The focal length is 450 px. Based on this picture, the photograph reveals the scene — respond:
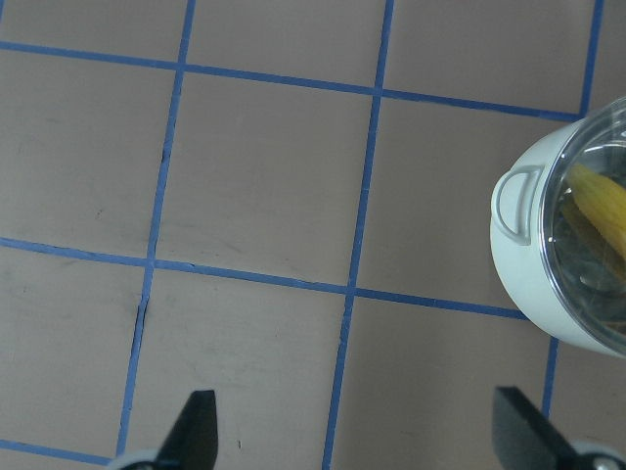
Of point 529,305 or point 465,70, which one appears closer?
point 529,305

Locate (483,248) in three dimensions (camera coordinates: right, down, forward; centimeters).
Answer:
(19.4, 1.6, 52.7)

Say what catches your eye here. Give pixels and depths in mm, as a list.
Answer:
- pot (533, 275): 417 mm

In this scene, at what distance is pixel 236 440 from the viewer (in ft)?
1.721

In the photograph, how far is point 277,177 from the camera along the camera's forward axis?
0.538 m

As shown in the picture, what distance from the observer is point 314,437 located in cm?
52.2

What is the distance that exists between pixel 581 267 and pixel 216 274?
40.3 centimetres

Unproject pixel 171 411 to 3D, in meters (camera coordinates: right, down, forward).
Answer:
(-0.170, 0.207, 0.528)

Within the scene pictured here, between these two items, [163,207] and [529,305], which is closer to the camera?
[529,305]

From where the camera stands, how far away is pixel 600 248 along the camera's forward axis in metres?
0.473

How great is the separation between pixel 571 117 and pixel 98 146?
56.5 centimetres

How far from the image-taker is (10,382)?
0.535m

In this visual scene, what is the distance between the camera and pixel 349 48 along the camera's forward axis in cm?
54.2

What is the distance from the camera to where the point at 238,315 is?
0.530 metres

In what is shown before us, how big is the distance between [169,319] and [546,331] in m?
0.419

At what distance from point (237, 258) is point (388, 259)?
0.178 meters

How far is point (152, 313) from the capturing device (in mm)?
534
